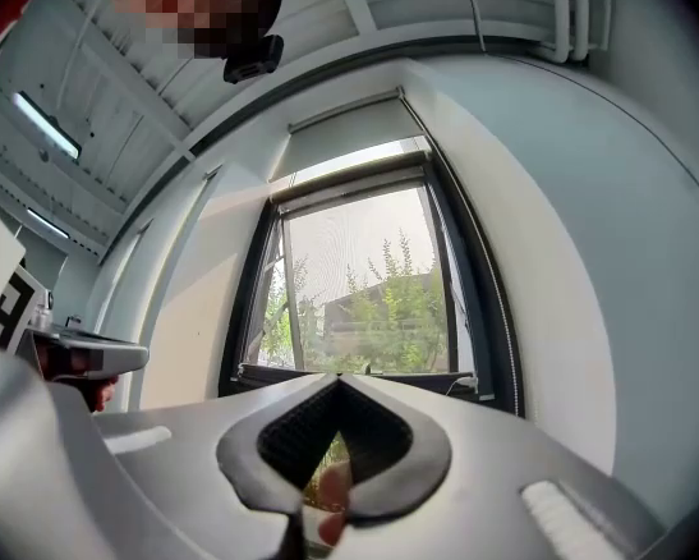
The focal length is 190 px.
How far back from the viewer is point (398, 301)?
0.753 metres

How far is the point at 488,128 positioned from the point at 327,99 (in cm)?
110.9

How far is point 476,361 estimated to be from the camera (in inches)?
13.64

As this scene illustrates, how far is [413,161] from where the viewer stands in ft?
2.120

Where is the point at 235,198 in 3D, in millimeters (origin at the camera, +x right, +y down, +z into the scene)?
(-426, -308, 630)

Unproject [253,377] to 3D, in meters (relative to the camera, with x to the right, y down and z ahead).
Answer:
(-0.281, 0.291, 0.500)

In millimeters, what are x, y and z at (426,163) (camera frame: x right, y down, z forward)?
(288, -432, 633)

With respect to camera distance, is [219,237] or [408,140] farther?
[408,140]

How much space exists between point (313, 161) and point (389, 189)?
0.368 metres

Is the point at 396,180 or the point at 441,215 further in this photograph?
the point at 396,180

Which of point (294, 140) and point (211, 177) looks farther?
point (211, 177)

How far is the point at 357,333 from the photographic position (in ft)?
2.602

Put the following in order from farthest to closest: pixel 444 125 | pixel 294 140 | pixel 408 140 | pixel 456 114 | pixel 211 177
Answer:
1. pixel 211 177
2. pixel 294 140
3. pixel 408 140
4. pixel 444 125
5. pixel 456 114

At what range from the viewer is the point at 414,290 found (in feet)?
2.419

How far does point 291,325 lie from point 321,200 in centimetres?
57.6

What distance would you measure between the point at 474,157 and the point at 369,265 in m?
0.524

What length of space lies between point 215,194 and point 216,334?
457 mm

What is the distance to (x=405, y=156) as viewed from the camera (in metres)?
0.652

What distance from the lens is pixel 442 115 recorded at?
1.458ft

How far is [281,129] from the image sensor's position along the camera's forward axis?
97.2 centimetres

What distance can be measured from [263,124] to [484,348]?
51.03 inches

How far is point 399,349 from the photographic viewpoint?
743mm

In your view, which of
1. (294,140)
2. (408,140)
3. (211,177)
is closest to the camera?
(408,140)
